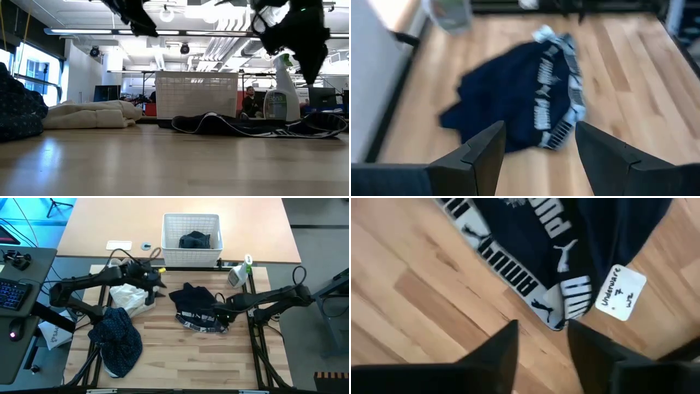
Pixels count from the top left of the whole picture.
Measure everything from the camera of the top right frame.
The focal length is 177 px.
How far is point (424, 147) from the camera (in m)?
0.35
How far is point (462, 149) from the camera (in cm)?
6.8
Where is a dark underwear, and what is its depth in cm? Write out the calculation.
Pixel: (514, 103)
Endpoints: (462, 143), (579, 69)
Size in pixels = sqrt((579 - 462)^2 + (143 - 69)^2) = 138 px
True size: about 31.3 cm
Depth = focal length * true size / size in pixels = 177 * 31.3 / 138 = 40.1 cm
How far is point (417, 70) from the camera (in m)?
0.45
